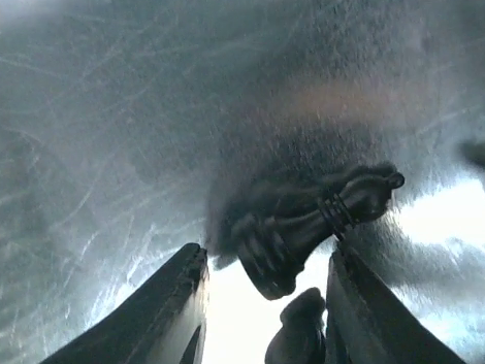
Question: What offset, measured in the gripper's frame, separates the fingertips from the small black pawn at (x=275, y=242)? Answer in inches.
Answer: 0.0 in to the right, then 0.3 in up, then 0.0 in back.

